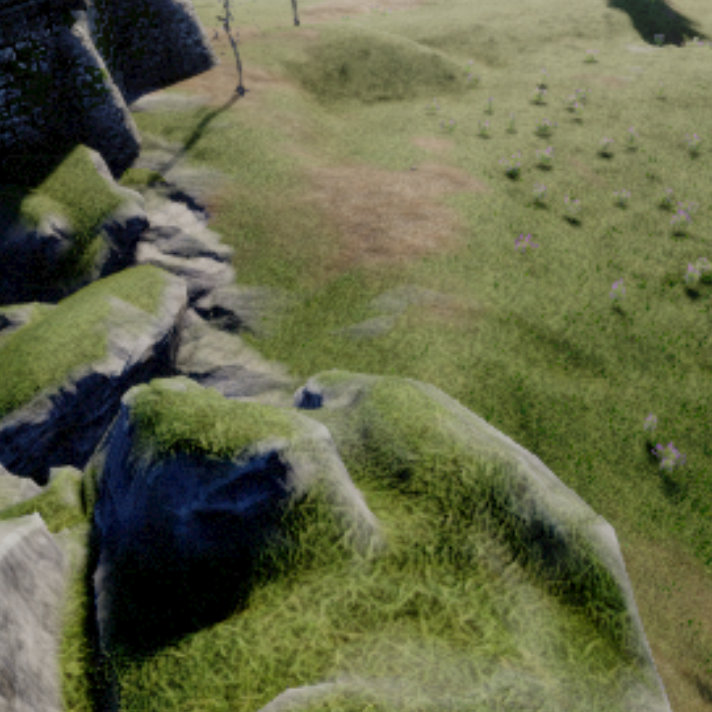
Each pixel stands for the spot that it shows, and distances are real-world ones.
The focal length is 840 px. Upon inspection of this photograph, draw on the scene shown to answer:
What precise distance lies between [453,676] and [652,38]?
47008mm

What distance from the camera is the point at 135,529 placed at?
4.88 metres

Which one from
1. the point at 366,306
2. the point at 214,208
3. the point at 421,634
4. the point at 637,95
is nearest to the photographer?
the point at 421,634

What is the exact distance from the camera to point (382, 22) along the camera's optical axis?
48.1 metres

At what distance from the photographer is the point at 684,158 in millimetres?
33121

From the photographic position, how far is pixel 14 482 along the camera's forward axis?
11321 millimetres

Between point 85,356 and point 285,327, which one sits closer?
point 85,356

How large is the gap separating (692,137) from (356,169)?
13.6 meters

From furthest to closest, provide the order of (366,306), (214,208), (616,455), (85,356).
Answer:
(214,208)
(366,306)
(616,455)
(85,356)

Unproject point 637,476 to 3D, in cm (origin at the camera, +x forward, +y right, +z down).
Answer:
(2031, 622, 261)

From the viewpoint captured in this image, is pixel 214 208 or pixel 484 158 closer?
pixel 214 208

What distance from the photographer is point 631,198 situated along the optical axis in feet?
101

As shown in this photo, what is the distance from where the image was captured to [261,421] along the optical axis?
194 inches

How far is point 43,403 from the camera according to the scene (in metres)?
17.5

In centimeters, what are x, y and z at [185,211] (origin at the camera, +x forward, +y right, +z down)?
(2788, -592, -500)

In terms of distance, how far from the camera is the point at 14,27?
26353mm

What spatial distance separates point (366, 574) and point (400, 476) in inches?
46.0

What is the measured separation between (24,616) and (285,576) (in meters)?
1.49

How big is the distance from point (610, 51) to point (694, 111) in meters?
7.84

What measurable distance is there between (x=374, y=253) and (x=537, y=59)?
2218 centimetres

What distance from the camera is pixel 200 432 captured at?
4.57 meters

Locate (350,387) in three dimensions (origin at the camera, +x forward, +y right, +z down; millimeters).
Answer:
(8099, -94, 266)

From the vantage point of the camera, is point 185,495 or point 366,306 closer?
point 185,495
